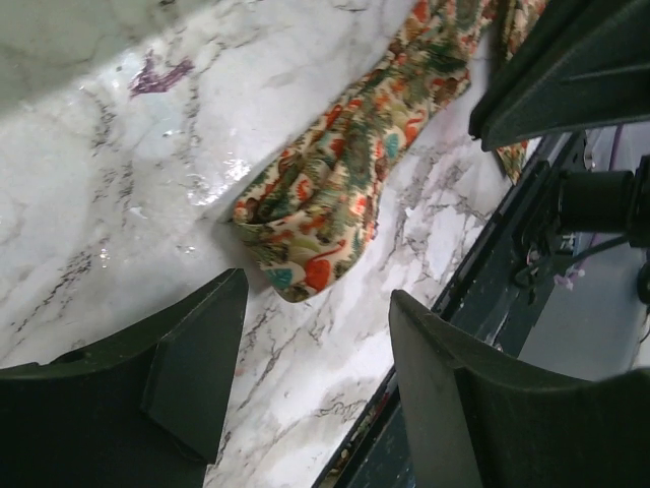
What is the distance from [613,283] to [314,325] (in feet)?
2.012

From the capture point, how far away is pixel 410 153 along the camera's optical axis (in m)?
0.253

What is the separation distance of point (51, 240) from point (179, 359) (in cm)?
7.6

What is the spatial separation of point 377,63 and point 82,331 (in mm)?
197

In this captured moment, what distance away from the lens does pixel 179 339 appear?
8.8cm

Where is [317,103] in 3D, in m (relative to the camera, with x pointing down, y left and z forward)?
(-0.073, 0.005, 0.199)

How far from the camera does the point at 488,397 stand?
6.5cm

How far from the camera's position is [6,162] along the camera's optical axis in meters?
0.120

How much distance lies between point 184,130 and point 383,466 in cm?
23.9

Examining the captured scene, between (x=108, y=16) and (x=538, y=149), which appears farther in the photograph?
(x=538, y=149)

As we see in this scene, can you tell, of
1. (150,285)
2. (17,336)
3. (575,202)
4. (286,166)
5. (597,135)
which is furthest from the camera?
(597,135)

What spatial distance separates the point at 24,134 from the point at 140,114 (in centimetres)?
3.7

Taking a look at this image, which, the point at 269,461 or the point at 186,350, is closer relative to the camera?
the point at 186,350

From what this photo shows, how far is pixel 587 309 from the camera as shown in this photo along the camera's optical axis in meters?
0.536

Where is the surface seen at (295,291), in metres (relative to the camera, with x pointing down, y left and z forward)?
(0.018, 0.014, 0.171)

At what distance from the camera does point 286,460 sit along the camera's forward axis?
8.14 inches

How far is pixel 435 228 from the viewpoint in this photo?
279mm

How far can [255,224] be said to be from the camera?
166 mm

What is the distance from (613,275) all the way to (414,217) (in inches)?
20.83

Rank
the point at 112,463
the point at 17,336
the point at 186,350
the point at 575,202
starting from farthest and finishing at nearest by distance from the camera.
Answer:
1. the point at 575,202
2. the point at 17,336
3. the point at 186,350
4. the point at 112,463

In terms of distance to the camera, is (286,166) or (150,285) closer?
(150,285)

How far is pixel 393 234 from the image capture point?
0.816 feet

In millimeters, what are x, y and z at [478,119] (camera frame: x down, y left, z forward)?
(-55, -64, 168)
